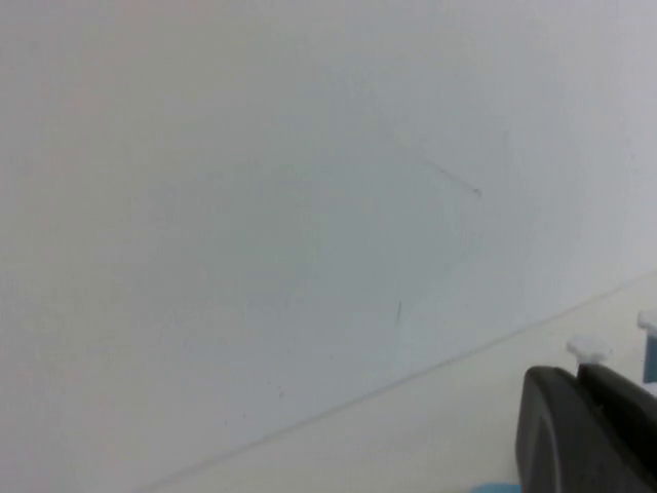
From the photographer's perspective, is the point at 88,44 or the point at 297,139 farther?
the point at 297,139

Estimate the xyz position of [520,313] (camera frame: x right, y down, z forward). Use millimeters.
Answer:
(243, 73, 772)

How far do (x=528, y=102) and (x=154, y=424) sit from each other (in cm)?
51.5

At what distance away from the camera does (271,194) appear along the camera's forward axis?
1.939 ft

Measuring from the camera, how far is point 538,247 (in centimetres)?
74.5

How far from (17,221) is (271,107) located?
235mm

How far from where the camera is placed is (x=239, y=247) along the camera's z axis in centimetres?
59.7

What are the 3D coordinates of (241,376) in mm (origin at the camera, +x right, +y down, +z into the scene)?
(-87, 127, 649)

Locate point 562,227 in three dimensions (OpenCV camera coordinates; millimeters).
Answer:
(285, -33, 748)

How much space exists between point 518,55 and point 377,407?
40.6 centimetres

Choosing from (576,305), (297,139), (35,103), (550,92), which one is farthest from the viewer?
(576,305)

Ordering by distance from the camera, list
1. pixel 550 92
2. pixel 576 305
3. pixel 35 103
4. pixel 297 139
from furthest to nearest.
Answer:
1. pixel 576 305
2. pixel 550 92
3. pixel 297 139
4. pixel 35 103

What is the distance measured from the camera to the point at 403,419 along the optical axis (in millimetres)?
671

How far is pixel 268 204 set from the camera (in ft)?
1.95

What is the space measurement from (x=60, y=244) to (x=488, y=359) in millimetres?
486

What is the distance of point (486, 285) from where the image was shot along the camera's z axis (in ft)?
2.41

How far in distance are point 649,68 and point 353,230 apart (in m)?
0.40

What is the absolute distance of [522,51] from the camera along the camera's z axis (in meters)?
0.64

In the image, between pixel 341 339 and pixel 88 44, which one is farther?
pixel 341 339

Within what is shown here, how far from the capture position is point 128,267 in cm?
56.3

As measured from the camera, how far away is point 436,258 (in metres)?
0.69

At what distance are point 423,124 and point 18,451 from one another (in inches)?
19.72

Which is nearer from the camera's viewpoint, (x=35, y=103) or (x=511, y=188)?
(x=35, y=103)
